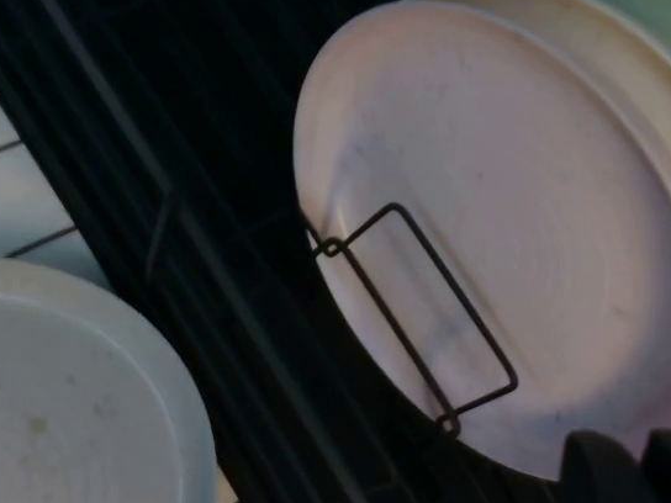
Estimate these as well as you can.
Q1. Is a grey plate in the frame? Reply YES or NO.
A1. YES

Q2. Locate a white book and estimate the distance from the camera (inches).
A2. This image doesn't seem to have a white book in it.

